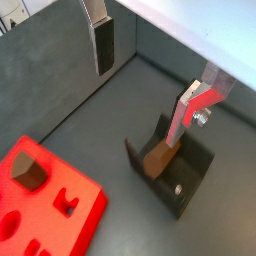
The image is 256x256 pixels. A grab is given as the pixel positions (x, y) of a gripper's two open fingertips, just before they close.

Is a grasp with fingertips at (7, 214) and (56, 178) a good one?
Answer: No

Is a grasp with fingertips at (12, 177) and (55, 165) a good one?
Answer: Yes

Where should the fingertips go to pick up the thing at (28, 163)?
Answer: [[18, 195], [42, 158]]

